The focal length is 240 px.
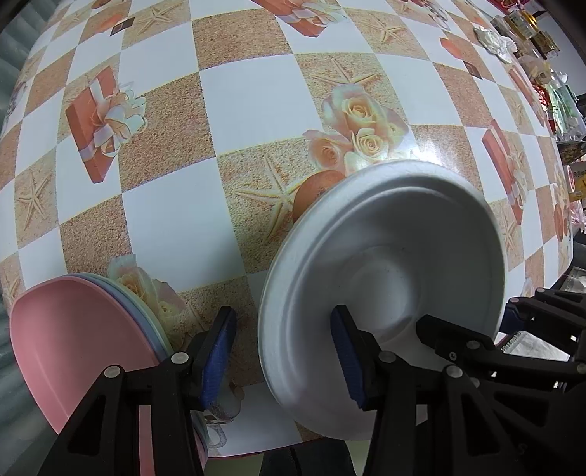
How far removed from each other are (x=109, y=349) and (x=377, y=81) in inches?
9.52

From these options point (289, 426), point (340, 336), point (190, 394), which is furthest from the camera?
point (289, 426)

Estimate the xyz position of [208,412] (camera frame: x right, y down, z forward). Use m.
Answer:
(-0.051, 0.107, 0.111)

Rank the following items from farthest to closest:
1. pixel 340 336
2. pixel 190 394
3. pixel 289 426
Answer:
pixel 289 426 > pixel 340 336 > pixel 190 394

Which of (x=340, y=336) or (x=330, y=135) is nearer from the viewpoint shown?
(x=340, y=336)

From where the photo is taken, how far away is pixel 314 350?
0.333 feet

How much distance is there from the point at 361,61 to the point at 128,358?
9.52 inches

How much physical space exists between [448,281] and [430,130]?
102mm

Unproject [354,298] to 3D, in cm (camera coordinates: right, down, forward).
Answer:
(3.2, 3.1, 11.7)

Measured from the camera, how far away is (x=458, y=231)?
94 millimetres

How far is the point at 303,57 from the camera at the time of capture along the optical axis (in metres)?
0.121

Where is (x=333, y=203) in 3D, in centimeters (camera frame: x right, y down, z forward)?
(1.3, -1.1, 7.4)

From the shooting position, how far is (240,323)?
0.115m

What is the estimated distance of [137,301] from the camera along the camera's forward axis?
0.092 metres

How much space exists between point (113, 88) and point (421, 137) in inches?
8.37

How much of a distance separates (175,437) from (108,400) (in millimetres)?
28

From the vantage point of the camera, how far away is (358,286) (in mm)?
117

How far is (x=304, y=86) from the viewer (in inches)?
4.77

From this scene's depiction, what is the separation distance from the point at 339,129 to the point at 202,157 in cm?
7.6

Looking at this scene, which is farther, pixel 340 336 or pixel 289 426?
pixel 289 426

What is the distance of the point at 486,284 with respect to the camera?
0.297 ft

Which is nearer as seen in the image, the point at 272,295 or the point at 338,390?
the point at 272,295

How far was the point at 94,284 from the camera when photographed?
0.272ft
